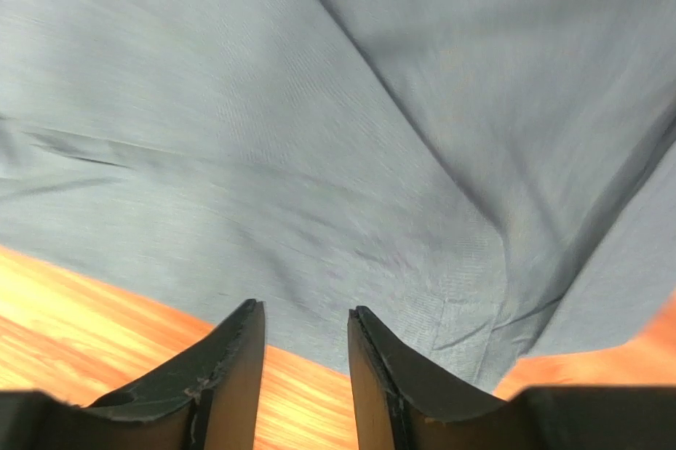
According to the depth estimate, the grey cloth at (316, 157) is 0.204 m from the camera.
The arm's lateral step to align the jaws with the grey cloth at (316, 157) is 0.005 m right.
